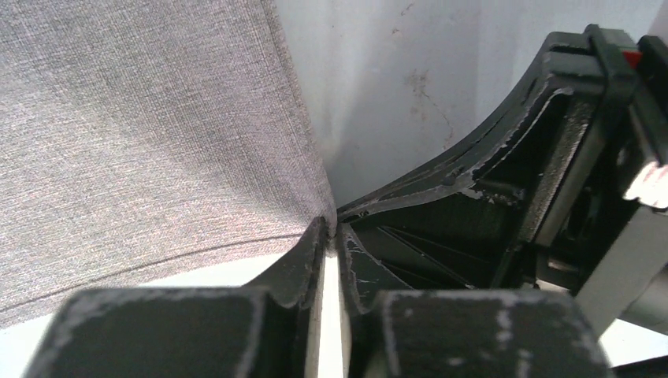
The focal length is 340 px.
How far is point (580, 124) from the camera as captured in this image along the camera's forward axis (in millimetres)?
76

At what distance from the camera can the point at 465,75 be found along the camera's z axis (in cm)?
15.0

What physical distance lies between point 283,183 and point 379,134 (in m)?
0.05

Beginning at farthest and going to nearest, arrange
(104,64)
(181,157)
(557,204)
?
(181,157)
(104,64)
(557,204)

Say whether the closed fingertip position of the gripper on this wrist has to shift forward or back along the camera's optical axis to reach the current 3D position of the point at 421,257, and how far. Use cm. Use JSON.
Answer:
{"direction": "back", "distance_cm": 2.0}

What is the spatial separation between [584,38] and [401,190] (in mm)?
74

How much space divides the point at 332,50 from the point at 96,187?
0.12m

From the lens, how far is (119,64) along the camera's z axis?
0.13 meters

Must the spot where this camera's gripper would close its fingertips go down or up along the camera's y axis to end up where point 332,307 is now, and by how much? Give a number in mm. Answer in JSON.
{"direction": "down", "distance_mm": 53}

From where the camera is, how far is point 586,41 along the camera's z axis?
0.313ft

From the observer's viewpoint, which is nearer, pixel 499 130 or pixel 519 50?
pixel 499 130

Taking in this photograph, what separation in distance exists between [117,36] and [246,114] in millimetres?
52

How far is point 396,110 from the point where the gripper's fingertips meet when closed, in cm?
6.1

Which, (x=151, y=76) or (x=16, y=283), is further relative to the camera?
(x=16, y=283)

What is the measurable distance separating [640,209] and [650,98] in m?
0.03

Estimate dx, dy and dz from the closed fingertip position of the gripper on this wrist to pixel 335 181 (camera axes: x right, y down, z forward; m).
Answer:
(0.001, -0.022, 0.016)

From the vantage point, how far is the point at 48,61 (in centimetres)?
12.2

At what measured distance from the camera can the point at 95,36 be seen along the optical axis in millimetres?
121

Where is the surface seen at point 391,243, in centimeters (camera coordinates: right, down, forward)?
(2.2, 2.1, 13.5)

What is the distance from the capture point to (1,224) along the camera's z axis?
14.8 centimetres

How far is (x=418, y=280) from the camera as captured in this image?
13.2cm

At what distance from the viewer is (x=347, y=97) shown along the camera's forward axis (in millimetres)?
148

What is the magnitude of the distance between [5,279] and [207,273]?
0.299ft

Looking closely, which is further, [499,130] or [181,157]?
[181,157]

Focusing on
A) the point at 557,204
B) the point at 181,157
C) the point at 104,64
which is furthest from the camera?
the point at 181,157

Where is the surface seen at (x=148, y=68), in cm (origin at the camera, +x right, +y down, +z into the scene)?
(-7.2, -4.7, 12.9)

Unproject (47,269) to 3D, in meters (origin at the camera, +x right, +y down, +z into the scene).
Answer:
(-0.138, 0.038, 0.160)
